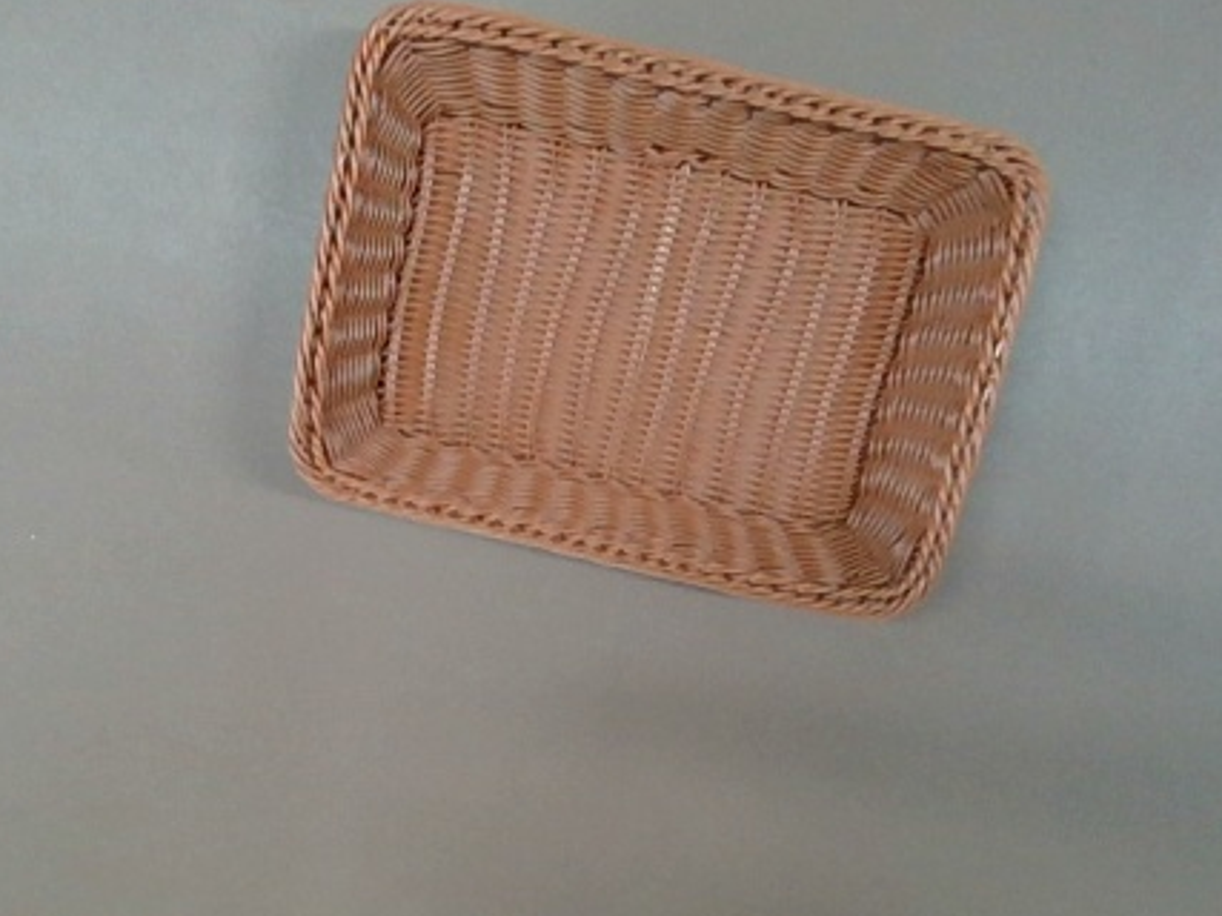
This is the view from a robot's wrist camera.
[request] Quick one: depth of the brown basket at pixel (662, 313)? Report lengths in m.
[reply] Roughly 0.609 m from the viewpoint.
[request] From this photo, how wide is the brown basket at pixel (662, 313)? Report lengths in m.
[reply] About 0.341 m.
